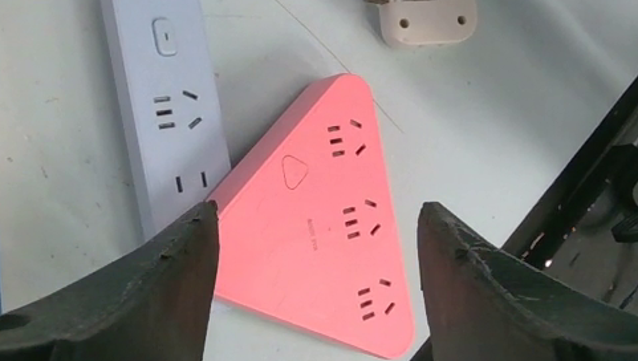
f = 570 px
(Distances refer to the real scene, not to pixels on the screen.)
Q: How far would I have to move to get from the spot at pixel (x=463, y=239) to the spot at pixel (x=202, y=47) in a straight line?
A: Approximately 20.7 centimeters
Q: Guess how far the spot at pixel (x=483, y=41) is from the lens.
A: Approximately 34.7 centimeters
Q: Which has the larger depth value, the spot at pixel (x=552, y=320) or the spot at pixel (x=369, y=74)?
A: The spot at pixel (x=369, y=74)
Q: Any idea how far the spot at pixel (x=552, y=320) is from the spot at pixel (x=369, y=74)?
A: Approximately 26.7 centimeters
